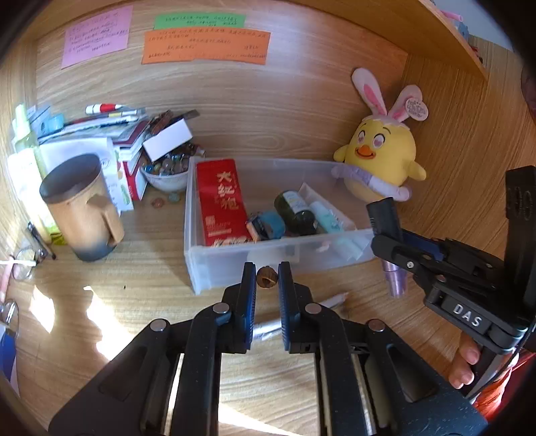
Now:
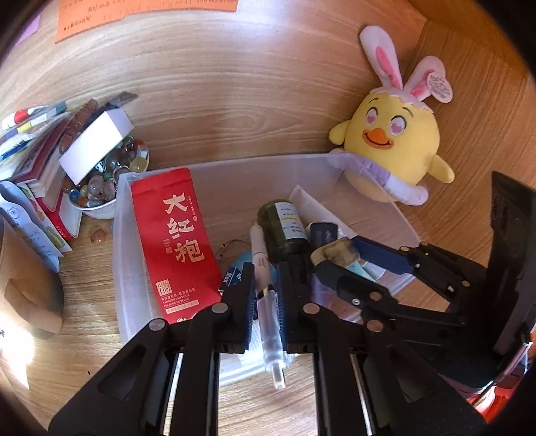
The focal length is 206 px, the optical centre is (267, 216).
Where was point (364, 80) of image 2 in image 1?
[358, 111]
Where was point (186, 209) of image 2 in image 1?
[230, 180]
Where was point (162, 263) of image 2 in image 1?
[211, 207]
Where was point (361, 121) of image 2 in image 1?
[354, 141]
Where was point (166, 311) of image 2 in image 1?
[209, 234]
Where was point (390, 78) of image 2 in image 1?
[377, 108]
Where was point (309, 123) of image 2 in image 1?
[317, 145]
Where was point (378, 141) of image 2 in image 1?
[365, 154]
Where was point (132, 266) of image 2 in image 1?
[194, 201]
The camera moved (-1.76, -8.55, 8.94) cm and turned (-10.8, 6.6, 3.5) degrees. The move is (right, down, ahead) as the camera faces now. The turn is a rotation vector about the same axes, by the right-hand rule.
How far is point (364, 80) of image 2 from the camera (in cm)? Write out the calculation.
Same point in image 1: (358, 111)
Lens distortion: too large to triangulate
Estimated depth ≈ 25.9 cm
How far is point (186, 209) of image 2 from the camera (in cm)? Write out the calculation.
Same point in image 1: (230, 180)
Lens distortion: small
With the camera's turn undone = (230, 180) rotated by (10.8, -6.6, -3.5) degrees = (199, 140)
Disparity in y = 140 − 209 = -69 px
Pixels from centre = 140 − 216 = -76 px
Depth = (focal length × move down − pixels from centre × move ahead) ÷ disparity = (206 × (-8.55) − (-76) × 8.94) ÷ (-69) = (-1761.3 − (-679.44)) ÷ (-69) = -1081.86 ÷ (-69) = 15.7 cm
